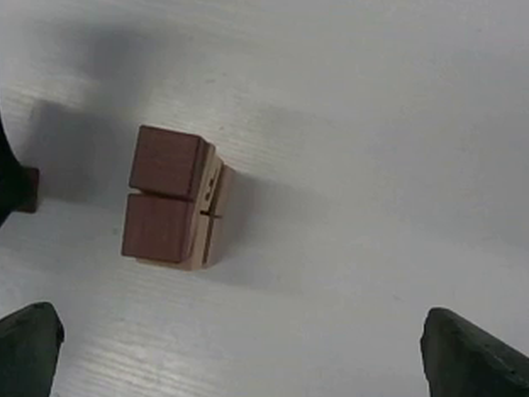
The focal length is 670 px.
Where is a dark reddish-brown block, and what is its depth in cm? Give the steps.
Pixel: (158, 226)
Endpoints: (124, 224), (191, 233)
Apparent span = √((191 - 124)² + (233 - 224)²) = 68 px
Actual span ≈ 3.2 cm
Distance from the camera = focal length × actual span / apparent span = 670 × 3.2 / 68 = 31.5 cm
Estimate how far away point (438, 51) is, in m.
0.396
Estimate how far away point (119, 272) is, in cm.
42.0
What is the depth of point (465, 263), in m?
0.396
